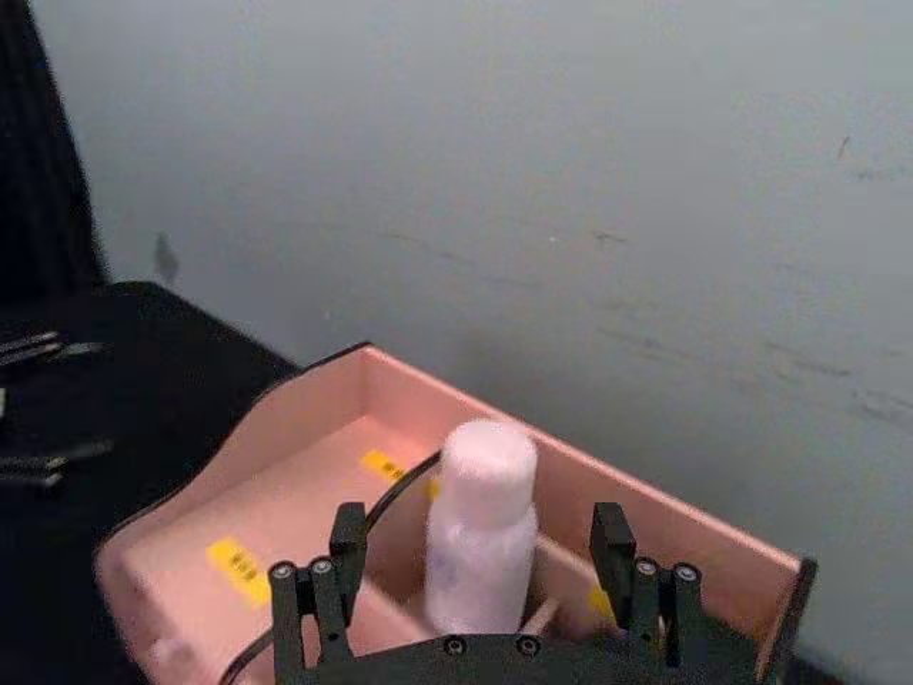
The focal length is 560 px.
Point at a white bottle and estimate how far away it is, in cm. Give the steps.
Pixel: (482, 524)
Edge pixels: (428, 525), (537, 528)
Span in the image = √((537 - 428)² + (528 - 525)²) = 109 px
Real span ≈ 4.3 cm
Distance from the camera = focal length · real span / span in the image = 560 · 4.3 / 109 = 22.1 cm
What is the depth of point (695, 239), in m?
0.307
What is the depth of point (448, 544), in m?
0.214
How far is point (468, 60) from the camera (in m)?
0.356
